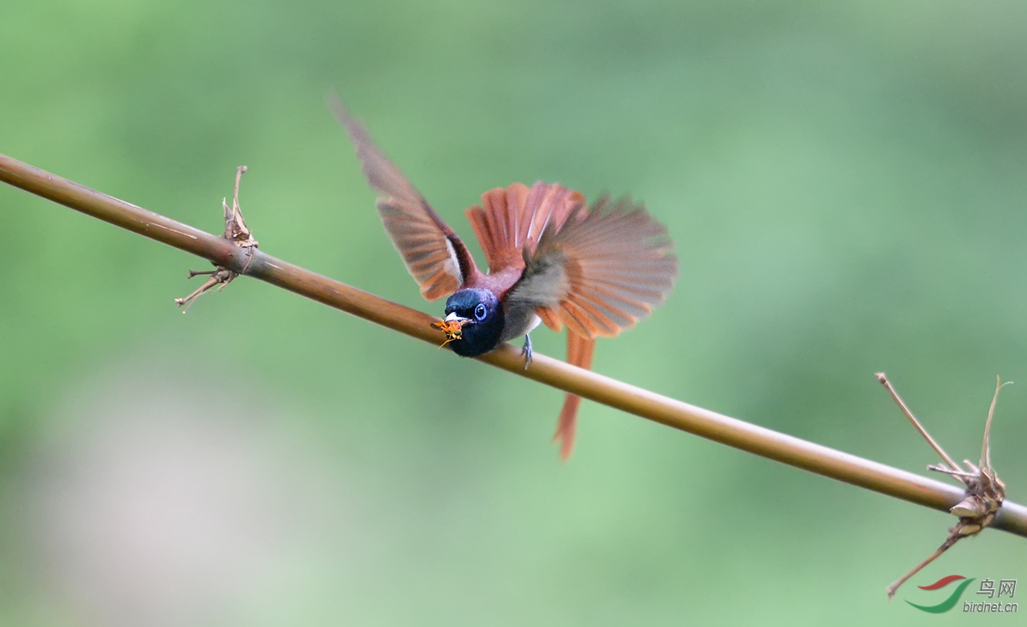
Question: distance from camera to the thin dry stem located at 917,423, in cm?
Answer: 47.3 centimeters

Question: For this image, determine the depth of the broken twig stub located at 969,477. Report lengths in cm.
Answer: 47.5 centimeters

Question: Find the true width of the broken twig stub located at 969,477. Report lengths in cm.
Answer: 2.4 centimeters

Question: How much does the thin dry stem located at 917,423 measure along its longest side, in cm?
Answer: 4.3 centimeters

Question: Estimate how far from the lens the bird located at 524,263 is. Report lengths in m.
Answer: 0.564 meters

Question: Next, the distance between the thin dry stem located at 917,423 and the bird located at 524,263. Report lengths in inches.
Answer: 6.3 inches

